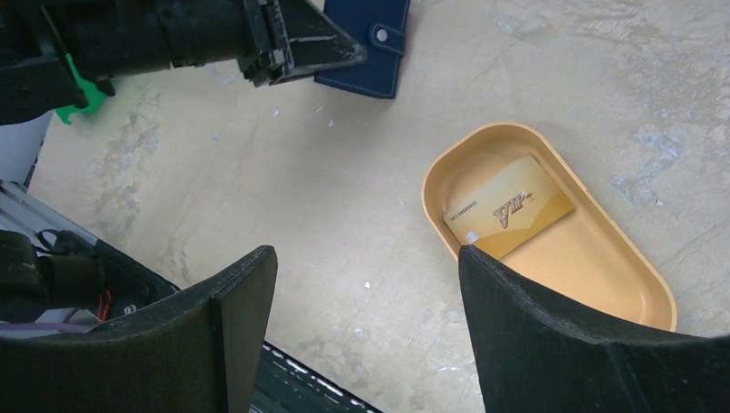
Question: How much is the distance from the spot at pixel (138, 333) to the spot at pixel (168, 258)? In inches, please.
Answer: 17.6 inches.

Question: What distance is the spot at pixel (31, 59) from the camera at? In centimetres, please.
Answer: 23.0 centimetres.

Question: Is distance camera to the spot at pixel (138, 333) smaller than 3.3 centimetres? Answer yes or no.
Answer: No.

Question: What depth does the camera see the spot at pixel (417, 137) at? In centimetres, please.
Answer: 36.0 centimetres.

